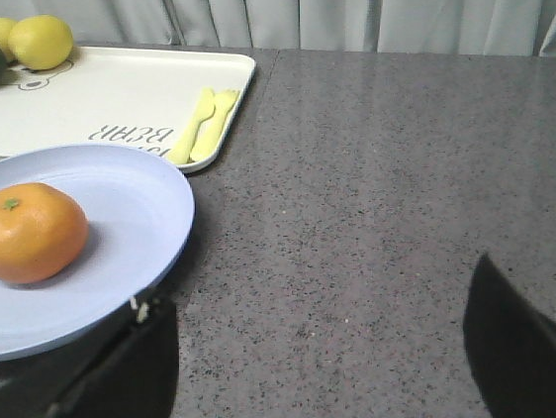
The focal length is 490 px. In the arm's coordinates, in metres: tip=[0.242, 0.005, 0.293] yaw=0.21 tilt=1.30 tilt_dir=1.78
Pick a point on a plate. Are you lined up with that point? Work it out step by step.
Plate: pixel (124, 216)
Spot straight below the gripper: below the picture
Error right in the picture ≈ -0.167 m
Error up in the picture ≈ 0.249 m
Picture right, in the arm's axes = (cos(yaw), sin(yaw)) = (cos(0.21), sin(0.21)) = (0.978, 0.208)
Picture up, in the arm's axes = (-sin(yaw), cos(yaw)) = (-0.208, 0.978)
Move = error right × picture right + error up × picture up = -0.167 × (0.978, 0.208) + 0.249 × (-0.208, 0.978) = (-0.215, 0.209) m
Target = tip + move = (0.242, 0.005) + (-0.215, 0.209) = (0.027, 0.214) m
Length of the move = √((-0.215)² + 0.209²) = 0.300 m
Lined up (within 0.02 m)? 0.300 ≥ 0.02, so no
